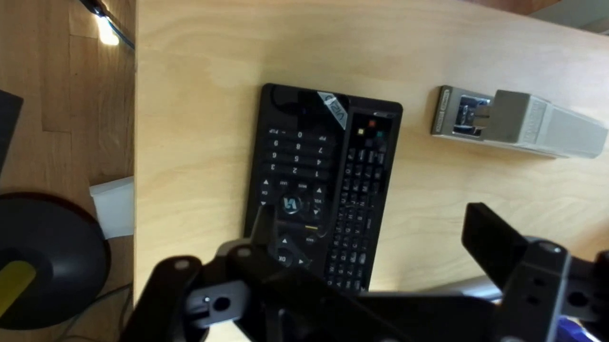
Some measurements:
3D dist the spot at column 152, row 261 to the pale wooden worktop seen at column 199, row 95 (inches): 4.3
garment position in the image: not in the image
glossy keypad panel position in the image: column 294, row 154
